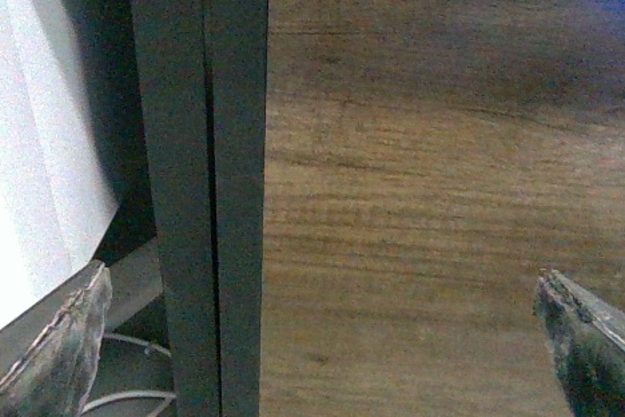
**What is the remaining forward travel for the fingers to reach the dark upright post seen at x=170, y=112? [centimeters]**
Still 18.2 centimeters.

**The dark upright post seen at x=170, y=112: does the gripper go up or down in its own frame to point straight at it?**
It's down in the gripper's frame.

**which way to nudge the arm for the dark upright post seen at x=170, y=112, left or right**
Hmm, left.

